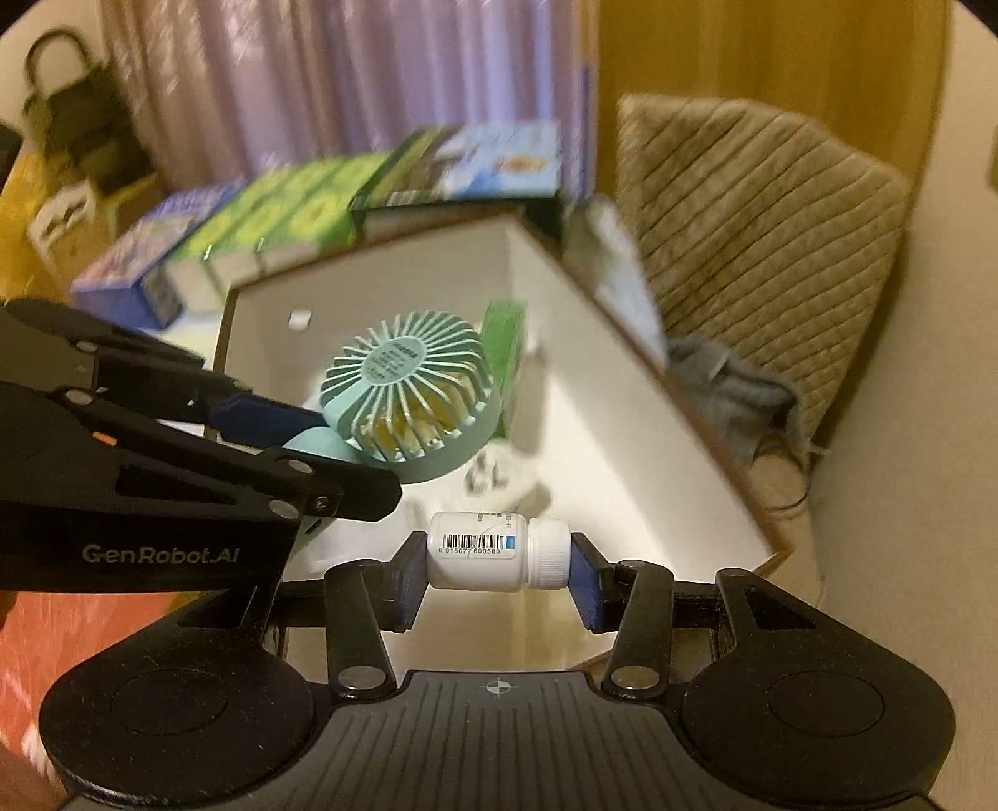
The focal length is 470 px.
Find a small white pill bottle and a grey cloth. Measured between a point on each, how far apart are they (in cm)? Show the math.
Small white pill bottle: at (473, 550), depth ≈ 12.3 cm
Grey cloth: at (746, 403), depth ≈ 61.8 cm
Offset across the image ≈ 38.1 cm
Depth offset = 61.8 - 12.3 = 49.5 cm
Straight-line distance = √(offset across the image² + depth offset²) = √(38.1² + 49.5²) = 62.5 cm
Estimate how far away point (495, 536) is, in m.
0.13
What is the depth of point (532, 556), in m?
0.12
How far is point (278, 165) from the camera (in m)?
1.38
